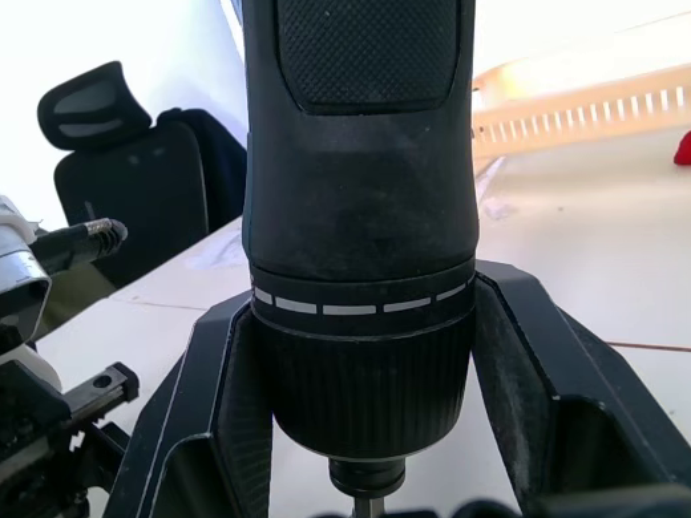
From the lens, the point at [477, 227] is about 8.0 cm away.
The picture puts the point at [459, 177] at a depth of 7.4 cm.
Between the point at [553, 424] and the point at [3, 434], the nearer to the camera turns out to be the point at [553, 424].
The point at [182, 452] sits 5.9 cm from the camera.
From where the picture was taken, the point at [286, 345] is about 7.7 cm away.
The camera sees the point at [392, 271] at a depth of 7.2 cm.
